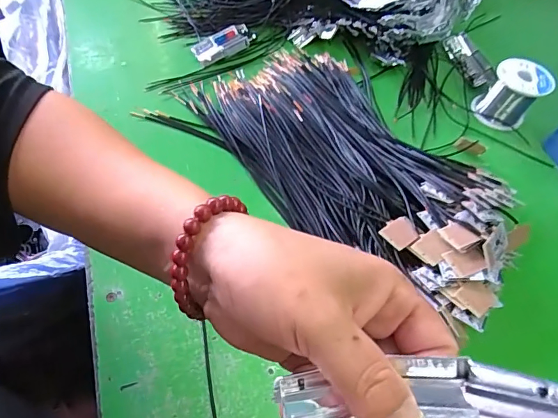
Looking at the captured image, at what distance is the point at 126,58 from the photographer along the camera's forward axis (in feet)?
1.831

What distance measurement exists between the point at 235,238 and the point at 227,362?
21.7 cm

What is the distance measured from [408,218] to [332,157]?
0.104m

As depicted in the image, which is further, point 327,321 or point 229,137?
point 229,137

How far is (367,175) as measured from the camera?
1.589ft

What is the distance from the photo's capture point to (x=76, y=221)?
0.237 m

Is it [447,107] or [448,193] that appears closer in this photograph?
[448,193]

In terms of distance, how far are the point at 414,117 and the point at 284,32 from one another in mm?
213

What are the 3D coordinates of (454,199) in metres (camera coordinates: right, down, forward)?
(0.159, -0.009, 0.446)

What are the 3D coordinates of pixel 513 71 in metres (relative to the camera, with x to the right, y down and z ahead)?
(0.272, -0.164, 0.580)

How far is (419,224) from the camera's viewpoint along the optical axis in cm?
44.9

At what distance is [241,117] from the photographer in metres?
0.521

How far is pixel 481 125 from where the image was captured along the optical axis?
0.608 metres

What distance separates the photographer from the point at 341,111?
55.0 centimetres

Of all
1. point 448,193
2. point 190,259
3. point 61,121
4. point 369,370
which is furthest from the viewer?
point 448,193

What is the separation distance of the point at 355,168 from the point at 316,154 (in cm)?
4.6

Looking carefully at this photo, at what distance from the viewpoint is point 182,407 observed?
343mm

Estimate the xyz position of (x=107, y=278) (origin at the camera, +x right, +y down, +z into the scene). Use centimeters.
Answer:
(-15.9, 6.5, 38.8)

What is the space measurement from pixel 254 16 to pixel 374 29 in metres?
0.164

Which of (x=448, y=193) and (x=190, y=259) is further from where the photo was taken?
(x=448, y=193)

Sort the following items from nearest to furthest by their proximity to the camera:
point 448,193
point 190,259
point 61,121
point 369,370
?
1. point 369,370
2. point 190,259
3. point 61,121
4. point 448,193

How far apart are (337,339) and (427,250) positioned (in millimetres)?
282

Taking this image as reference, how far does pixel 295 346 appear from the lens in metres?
0.176
